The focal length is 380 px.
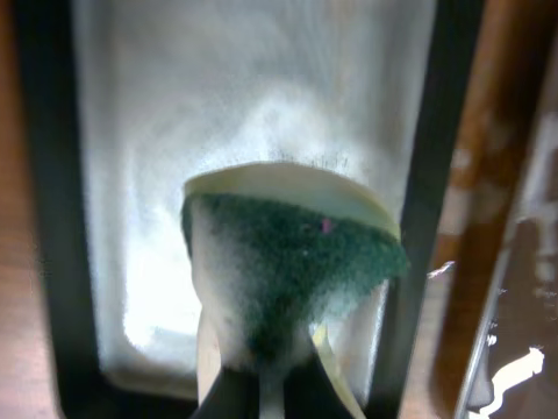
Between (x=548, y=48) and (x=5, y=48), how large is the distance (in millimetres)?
271

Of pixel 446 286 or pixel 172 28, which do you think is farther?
pixel 446 286

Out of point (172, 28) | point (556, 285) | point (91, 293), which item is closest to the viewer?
point (172, 28)

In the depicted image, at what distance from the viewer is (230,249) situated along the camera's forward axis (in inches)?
3.17

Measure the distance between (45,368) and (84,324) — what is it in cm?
6.5

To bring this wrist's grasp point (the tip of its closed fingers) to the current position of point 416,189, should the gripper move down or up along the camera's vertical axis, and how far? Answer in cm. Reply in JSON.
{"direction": "up", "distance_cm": 4.4}

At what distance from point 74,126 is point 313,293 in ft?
0.575

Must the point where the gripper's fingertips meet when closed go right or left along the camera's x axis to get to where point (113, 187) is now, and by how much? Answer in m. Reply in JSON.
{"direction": "left", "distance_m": 0.090}

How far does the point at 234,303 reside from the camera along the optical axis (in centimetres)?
7.9

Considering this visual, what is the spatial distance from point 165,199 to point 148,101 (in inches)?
2.05

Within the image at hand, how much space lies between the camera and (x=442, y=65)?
0.168 m

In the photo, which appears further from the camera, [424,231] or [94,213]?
[94,213]

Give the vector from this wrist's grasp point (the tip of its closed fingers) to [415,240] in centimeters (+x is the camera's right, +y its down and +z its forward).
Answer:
(7.2, -1.8, 10.0)

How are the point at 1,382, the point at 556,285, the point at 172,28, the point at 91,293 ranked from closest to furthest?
the point at 172,28
the point at 556,285
the point at 91,293
the point at 1,382

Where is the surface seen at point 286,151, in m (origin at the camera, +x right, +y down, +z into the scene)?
(0.004, -0.029, 0.194)

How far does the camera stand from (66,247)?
20.6cm

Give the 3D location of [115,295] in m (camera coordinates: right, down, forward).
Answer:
(-0.100, 0.052, 0.229)

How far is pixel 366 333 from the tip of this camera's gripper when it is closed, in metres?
0.140

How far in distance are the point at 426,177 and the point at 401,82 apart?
4.7 cm

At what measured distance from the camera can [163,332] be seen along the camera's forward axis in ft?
0.765

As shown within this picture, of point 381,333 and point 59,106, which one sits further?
point 381,333

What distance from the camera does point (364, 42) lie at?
6.92 inches

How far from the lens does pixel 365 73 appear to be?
0.590 ft

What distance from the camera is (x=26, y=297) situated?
0.240 meters

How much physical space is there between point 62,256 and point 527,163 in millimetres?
247

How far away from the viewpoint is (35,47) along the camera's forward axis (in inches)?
6.78

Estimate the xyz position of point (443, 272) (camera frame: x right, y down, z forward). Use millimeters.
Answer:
(91, 35, 209)
